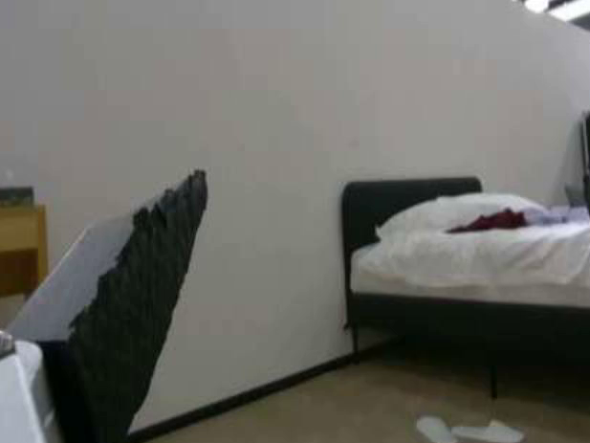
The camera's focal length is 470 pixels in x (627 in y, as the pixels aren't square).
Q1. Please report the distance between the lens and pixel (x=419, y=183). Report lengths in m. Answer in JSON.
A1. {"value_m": 3.06}

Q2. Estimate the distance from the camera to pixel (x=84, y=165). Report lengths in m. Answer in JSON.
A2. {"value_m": 2.06}

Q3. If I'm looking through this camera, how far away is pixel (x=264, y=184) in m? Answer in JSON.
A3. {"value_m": 2.49}

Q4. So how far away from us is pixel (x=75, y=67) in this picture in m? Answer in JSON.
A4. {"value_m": 2.06}

